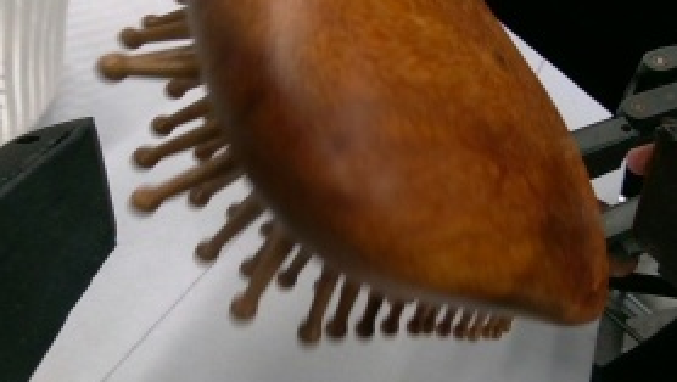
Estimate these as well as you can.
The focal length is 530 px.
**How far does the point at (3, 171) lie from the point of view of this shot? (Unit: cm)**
The depth is 6.7 cm.

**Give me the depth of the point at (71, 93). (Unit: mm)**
The camera is 237 mm from the point at (71, 93).

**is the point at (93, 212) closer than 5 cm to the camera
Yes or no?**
No.

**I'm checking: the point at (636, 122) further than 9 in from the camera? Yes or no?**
No.

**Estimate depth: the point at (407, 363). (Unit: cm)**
It's roughly 24.8 cm from the lens.

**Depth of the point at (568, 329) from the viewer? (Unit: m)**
Close to 0.313 m.

